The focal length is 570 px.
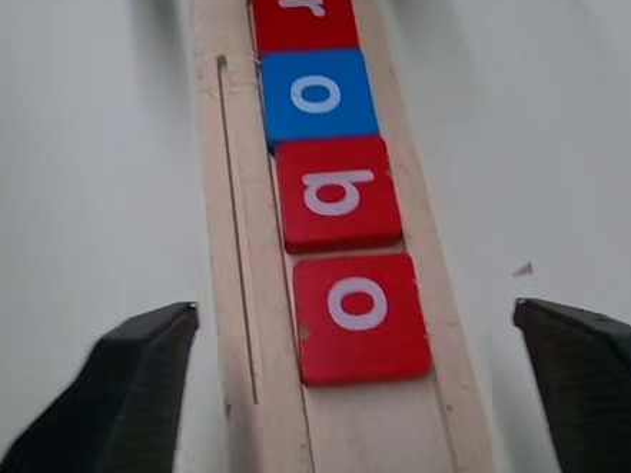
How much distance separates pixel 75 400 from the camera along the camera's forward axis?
67mm

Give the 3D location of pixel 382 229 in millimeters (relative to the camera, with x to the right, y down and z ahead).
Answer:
(16, -2, 140)

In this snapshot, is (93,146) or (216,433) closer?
(216,433)

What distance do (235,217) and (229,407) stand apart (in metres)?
0.05

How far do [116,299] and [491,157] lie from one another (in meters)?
0.11

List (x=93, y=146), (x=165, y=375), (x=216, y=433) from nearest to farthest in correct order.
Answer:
1. (x=165, y=375)
2. (x=216, y=433)
3. (x=93, y=146)

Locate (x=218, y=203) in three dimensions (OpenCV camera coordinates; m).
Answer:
(-0.025, -0.008, 0.145)

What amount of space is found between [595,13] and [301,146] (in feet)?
0.38

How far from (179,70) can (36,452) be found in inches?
5.15

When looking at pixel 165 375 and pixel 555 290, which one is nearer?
pixel 165 375

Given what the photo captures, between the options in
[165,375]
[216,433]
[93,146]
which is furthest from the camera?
[93,146]

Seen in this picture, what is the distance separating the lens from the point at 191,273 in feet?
0.47

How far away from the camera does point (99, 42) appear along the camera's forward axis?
0.17 m

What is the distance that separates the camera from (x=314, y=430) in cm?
12.5

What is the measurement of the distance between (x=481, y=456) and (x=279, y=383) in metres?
0.05

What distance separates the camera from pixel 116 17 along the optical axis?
6.93 inches

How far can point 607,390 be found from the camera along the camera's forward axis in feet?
0.25

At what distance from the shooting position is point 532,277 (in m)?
0.15

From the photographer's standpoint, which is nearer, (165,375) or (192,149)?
(165,375)

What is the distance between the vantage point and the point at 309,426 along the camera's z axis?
12.5cm

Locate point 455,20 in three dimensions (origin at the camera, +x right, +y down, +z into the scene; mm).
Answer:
(44, -68, 183)

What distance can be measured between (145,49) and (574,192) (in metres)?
0.13

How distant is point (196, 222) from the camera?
0.488 feet
